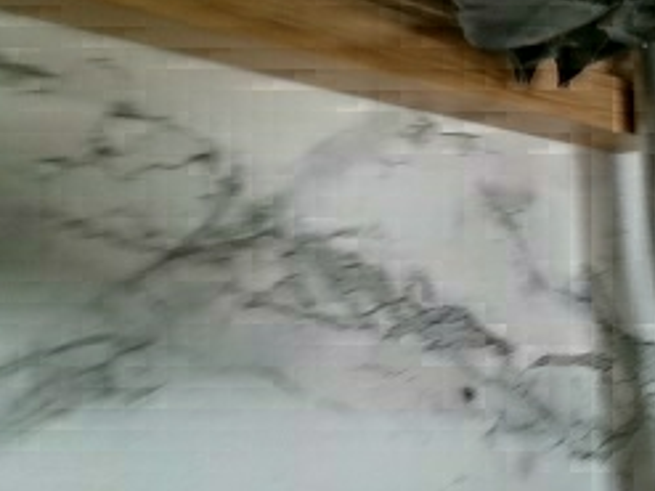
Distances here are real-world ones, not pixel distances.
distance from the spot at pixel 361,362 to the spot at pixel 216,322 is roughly 0.037 m
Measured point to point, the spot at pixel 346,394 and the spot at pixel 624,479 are 0.099 m apart.
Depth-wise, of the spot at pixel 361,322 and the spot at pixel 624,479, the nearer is the spot at pixel 361,322.
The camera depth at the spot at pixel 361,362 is 0.189 m.
